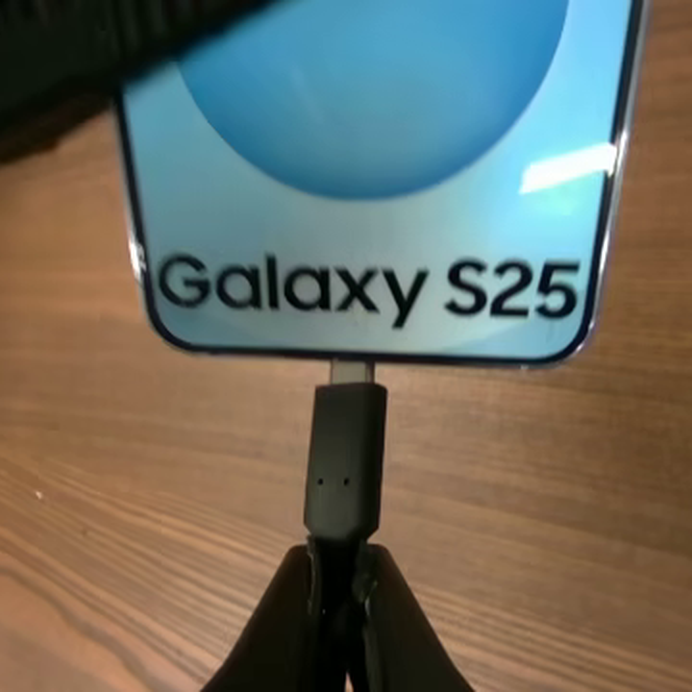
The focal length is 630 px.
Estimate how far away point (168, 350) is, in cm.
44.6
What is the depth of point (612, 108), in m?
0.077
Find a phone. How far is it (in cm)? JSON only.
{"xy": [373, 147], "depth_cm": 8.3}
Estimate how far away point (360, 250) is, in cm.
8.8
